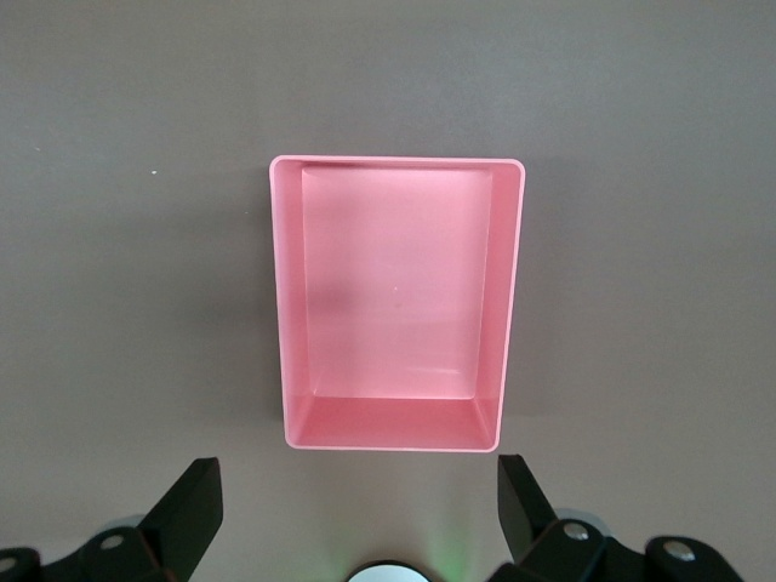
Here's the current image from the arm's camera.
hand lateral shift for the pink bin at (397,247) (cm; use signs: + is left): -2.2
up/down move to align with the pink bin (tool frame) (cm; use signs: + is up): 6.7
the pink bin depth (cm): 56.2
